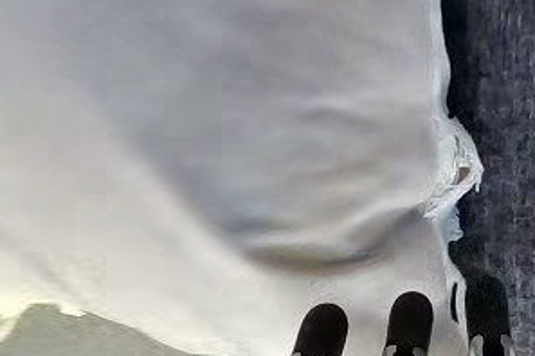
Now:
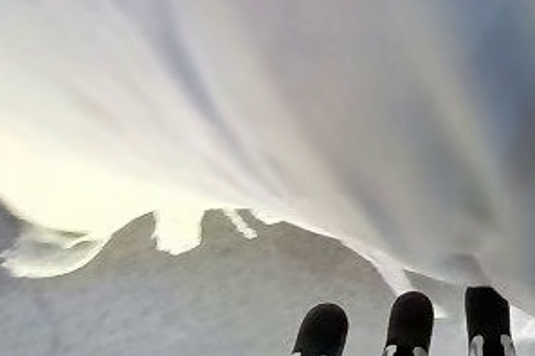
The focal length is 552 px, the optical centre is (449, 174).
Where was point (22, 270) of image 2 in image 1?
out of view
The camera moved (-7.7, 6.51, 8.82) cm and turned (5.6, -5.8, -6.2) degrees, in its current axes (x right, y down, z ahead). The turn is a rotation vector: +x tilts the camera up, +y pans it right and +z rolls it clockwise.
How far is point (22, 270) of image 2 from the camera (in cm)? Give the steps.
Match in image 1: out of view, so can't triangulate
Depth ~ 29.2 cm
